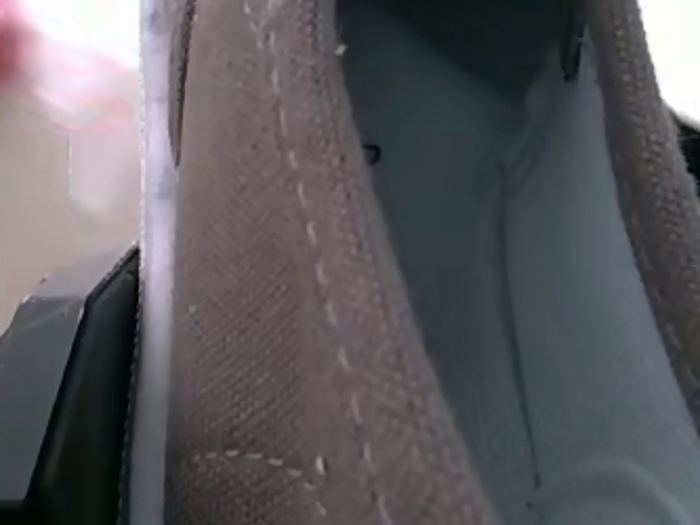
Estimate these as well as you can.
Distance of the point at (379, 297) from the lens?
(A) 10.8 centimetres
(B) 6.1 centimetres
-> B
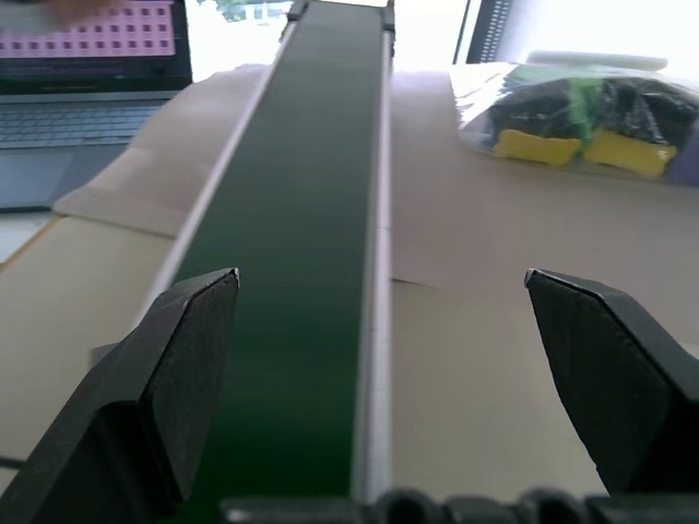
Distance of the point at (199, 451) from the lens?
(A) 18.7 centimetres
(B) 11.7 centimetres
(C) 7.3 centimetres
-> C
